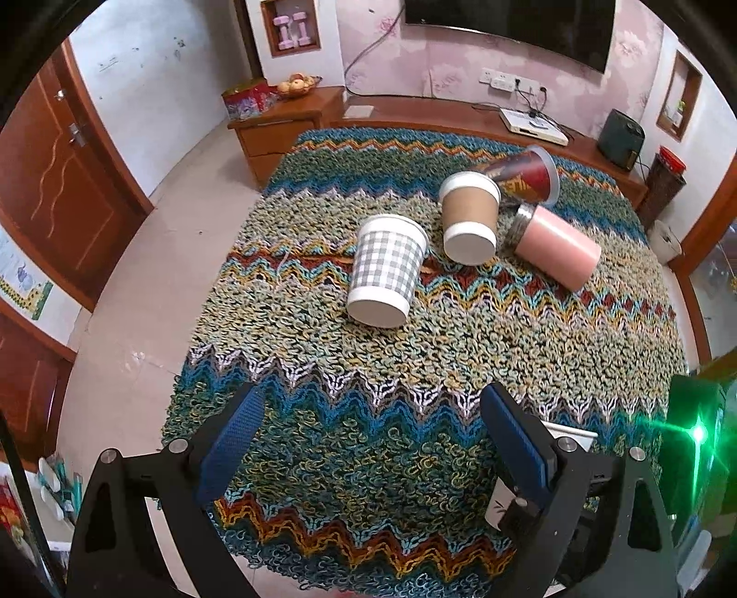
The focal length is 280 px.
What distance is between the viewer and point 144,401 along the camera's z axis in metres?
0.891

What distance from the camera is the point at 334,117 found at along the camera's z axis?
111.2cm

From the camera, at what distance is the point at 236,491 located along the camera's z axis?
19.7 centimetres

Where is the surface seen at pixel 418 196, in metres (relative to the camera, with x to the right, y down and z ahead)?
(0.065, -0.149, 0.356)

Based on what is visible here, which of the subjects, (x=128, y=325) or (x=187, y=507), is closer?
(x=187, y=507)

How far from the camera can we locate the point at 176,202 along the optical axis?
1523 millimetres

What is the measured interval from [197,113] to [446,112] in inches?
81.06

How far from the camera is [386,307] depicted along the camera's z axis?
0.734 feet

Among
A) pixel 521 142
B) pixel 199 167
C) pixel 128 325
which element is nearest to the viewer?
pixel 521 142

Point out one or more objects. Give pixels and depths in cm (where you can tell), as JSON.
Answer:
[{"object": "pink tumbler", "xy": [555, 245], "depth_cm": 24.0}, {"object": "grey checked cup", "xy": [387, 269], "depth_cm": 22.7}, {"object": "red clear-rimmed cup", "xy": [525, 175]}, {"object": "brown door", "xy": [50, 183]}, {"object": "brown cup", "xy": [469, 215], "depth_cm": 24.9}, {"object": "long wooden bench", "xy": [460, 115], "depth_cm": 110.5}]

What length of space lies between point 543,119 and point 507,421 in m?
1.654

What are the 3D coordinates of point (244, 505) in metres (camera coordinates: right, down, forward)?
(-0.113, 0.178, 0.191)

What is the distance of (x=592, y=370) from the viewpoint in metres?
0.222

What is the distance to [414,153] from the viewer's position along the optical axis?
40.7cm

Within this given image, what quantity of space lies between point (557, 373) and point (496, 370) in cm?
6.8

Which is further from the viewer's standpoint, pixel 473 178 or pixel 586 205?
pixel 586 205

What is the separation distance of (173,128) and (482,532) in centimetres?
266.5

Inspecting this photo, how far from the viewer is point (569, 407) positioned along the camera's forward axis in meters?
0.211
